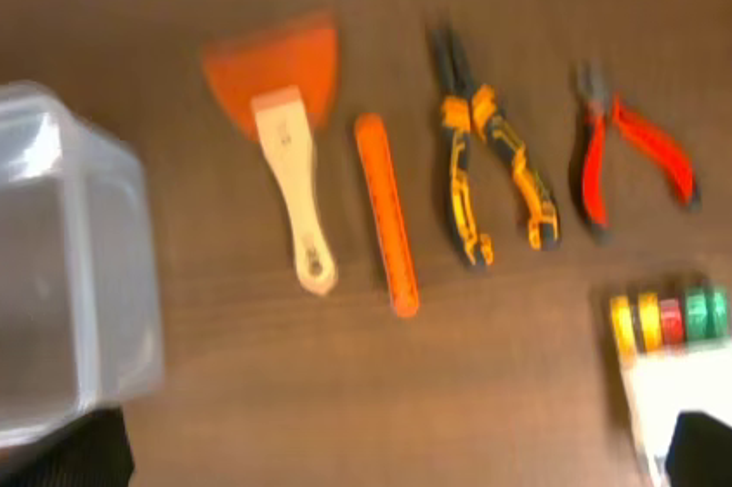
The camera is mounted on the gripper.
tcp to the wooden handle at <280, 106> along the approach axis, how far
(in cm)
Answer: Looks like 30.0 centimetres.
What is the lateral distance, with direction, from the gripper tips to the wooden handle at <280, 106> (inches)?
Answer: 3.0 inches to the left, roughly.
